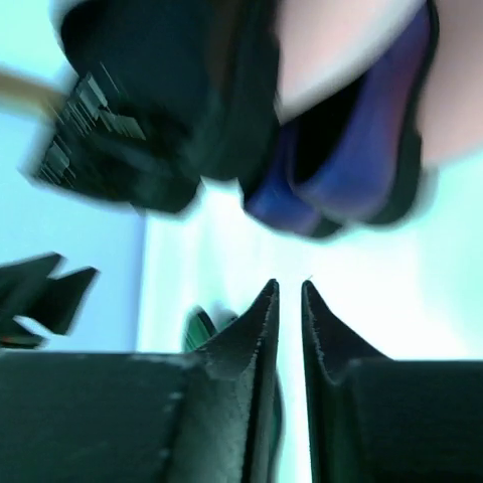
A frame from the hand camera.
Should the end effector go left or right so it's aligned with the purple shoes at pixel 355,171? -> right
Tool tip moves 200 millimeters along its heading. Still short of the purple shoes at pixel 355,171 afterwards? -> no
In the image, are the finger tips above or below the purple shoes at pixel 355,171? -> below
